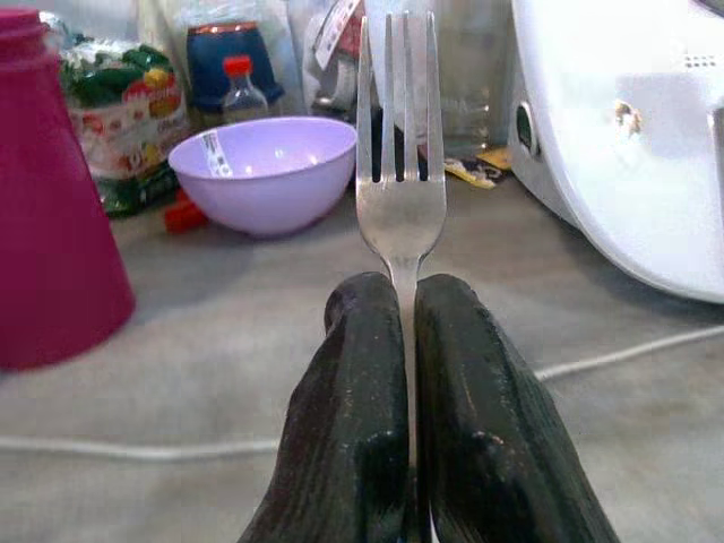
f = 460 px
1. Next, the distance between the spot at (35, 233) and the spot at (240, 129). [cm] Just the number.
21.4
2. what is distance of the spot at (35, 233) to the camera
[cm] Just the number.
21.6
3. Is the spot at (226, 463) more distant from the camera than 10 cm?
yes
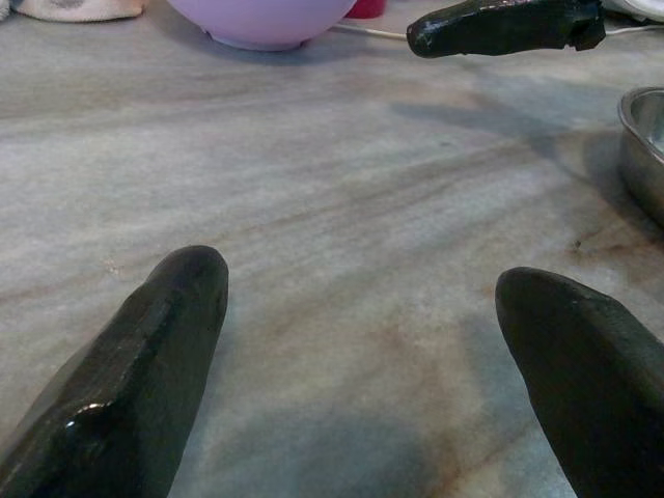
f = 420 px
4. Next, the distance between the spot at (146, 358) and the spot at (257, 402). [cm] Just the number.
4.1
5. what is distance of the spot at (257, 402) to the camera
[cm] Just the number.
9.6
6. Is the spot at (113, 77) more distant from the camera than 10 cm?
yes
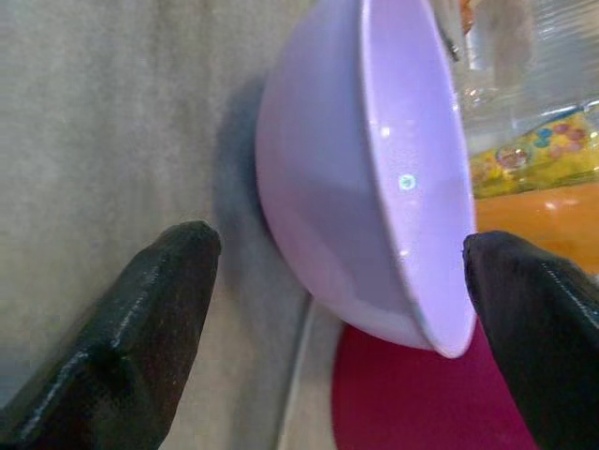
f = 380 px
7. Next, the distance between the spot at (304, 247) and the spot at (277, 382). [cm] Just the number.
5.9
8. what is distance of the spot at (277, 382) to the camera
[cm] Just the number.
13.8
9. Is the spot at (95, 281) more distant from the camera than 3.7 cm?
yes
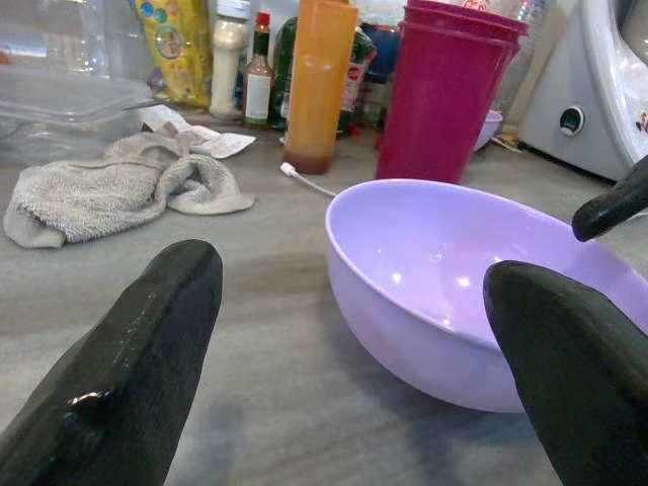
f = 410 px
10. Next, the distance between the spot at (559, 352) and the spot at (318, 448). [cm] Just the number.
10.7
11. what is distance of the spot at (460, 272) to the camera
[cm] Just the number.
24.4
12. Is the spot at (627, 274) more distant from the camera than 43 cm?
no
